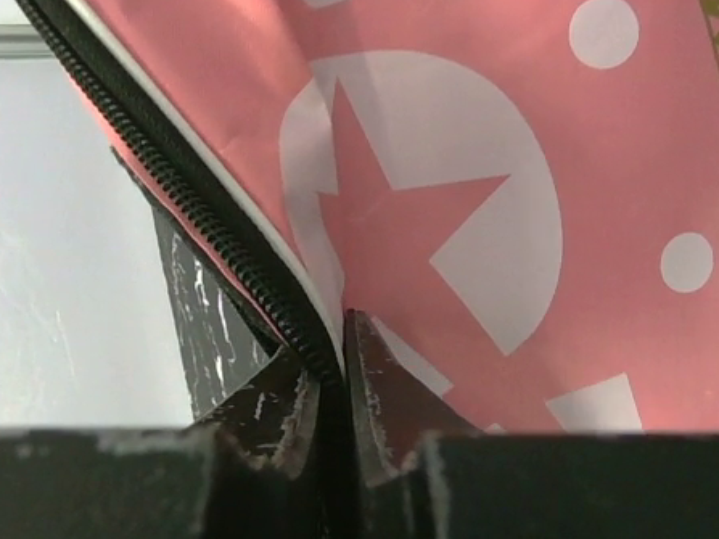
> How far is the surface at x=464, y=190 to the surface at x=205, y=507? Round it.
About 16 cm.
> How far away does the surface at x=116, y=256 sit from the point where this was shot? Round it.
About 73 cm.
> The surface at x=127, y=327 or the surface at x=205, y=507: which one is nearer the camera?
The surface at x=205, y=507.
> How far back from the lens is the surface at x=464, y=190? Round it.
About 19 cm.
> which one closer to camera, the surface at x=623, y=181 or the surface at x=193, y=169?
The surface at x=193, y=169.
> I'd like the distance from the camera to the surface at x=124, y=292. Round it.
About 74 cm.
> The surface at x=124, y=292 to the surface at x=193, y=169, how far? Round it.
About 68 cm.
